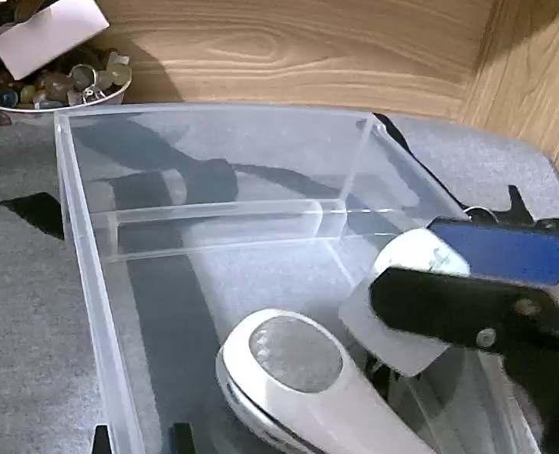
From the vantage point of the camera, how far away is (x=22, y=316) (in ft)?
0.60

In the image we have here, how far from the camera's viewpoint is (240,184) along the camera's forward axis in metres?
0.24

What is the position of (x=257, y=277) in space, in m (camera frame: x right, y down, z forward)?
(-0.011, 0.025, 0.238)

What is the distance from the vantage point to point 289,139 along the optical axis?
23.7cm

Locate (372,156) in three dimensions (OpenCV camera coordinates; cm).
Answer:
(5.1, -3.9, 25.2)

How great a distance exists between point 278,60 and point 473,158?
0.20 meters

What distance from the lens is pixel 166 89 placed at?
401 mm

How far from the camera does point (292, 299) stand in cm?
23.1

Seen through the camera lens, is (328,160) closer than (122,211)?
No

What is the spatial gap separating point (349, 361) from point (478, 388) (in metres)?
0.09

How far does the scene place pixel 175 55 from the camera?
387mm

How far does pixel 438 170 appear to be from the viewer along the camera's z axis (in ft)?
1.33

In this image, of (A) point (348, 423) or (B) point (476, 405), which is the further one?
(B) point (476, 405)

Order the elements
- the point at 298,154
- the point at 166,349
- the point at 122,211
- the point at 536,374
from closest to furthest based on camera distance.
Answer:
the point at 536,374 < the point at 166,349 < the point at 122,211 < the point at 298,154

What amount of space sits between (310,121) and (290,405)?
0.14 meters

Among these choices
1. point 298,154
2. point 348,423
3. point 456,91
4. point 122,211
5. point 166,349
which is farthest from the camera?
point 456,91

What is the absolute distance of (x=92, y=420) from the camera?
156 mm

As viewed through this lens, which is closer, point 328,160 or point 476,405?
point 476,405

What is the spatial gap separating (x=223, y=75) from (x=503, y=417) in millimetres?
352

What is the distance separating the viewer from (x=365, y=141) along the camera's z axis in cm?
25.4

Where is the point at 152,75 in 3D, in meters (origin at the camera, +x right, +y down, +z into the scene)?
(-0.102, -0.134, 0.389)

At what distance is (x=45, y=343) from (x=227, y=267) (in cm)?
9.9

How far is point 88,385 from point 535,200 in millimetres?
432
